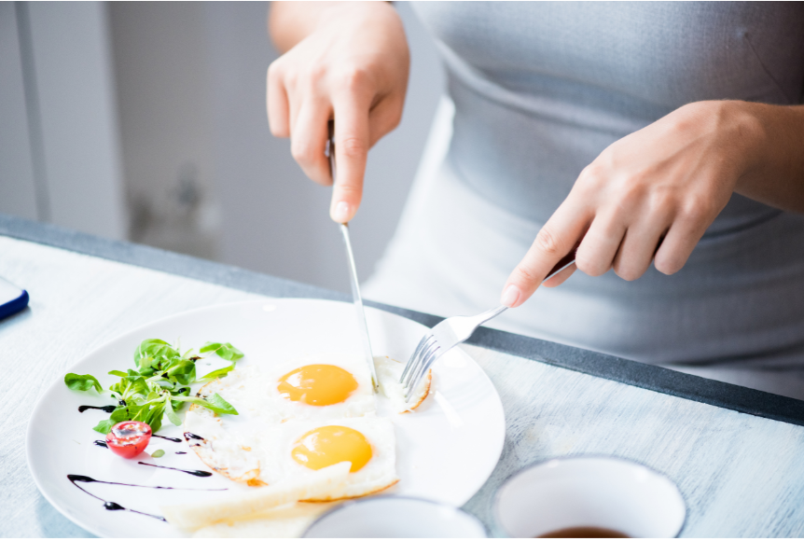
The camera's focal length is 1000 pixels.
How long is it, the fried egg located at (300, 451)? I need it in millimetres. 111 mm
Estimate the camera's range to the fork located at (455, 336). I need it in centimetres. 57.9 cm
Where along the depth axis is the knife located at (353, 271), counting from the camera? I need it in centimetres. 60.8 cm
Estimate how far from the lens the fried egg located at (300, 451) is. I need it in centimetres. 52.9 cm
